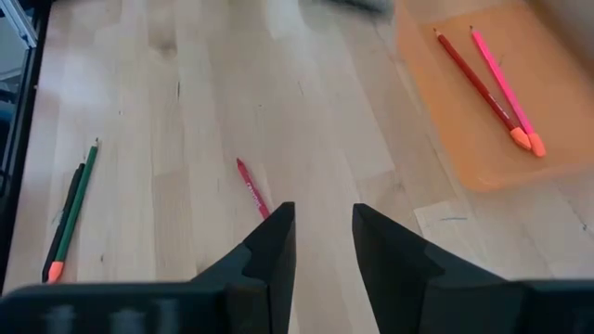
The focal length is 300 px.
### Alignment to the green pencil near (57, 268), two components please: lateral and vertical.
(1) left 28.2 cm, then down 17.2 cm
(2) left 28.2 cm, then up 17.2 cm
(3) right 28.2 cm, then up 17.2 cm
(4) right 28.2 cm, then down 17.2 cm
1

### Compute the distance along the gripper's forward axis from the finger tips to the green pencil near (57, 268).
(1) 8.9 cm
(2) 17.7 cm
2

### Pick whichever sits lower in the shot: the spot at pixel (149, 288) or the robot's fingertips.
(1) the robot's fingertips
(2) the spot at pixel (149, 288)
2

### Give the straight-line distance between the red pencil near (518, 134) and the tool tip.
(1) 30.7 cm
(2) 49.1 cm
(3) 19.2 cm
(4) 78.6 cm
1

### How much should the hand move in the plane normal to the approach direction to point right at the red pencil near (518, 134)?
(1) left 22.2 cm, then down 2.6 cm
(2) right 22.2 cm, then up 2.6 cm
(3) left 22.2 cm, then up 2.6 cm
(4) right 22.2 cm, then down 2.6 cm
4

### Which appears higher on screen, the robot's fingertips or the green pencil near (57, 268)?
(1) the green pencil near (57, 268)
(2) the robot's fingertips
2

